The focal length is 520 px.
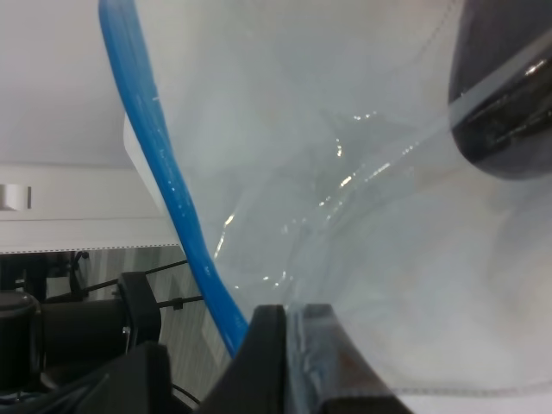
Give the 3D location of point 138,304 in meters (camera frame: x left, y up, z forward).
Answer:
(0.156, -0.108, 0.600)

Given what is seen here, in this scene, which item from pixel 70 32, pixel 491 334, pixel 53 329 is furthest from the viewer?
pixel 70 32

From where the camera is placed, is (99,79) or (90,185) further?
(90,185)

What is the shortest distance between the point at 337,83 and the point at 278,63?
0.09m

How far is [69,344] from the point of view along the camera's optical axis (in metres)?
0.56

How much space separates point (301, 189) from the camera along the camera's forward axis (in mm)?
377

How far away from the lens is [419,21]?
28.4 cm

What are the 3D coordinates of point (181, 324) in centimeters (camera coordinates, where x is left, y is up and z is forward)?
(56.0, -69.2, 315.5)

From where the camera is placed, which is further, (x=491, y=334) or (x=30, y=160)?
(x=30, y=160)

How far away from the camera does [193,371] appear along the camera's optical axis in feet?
9.78

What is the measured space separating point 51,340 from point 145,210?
1126 millimetres

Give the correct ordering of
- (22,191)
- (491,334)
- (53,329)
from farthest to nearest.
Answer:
(22,191), (53,329), (491,334)

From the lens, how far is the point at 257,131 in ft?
1.41

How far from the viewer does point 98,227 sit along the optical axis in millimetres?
1618

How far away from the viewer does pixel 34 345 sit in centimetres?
53.0

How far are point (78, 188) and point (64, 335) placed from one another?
41.04 inches

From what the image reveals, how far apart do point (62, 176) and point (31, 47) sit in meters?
0.71

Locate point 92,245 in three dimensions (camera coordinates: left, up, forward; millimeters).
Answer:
(569, -110, 1642)

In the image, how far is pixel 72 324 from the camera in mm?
567

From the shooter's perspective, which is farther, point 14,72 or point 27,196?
point 27,196

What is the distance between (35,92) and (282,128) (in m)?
0.64

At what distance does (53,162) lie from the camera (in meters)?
1.00

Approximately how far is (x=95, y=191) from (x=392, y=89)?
1380 mm
